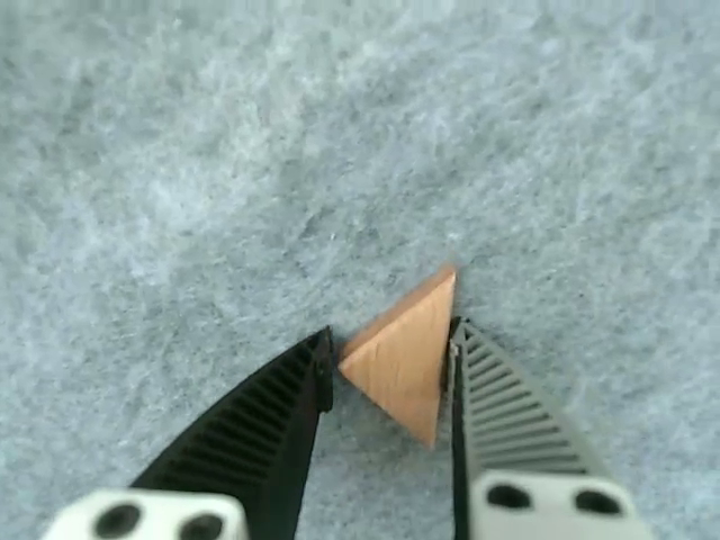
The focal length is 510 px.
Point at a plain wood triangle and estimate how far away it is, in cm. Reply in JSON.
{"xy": [394, 357], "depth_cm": 11.3}
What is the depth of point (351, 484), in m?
0.145
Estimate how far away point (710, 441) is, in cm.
14.6
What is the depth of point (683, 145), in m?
0.101
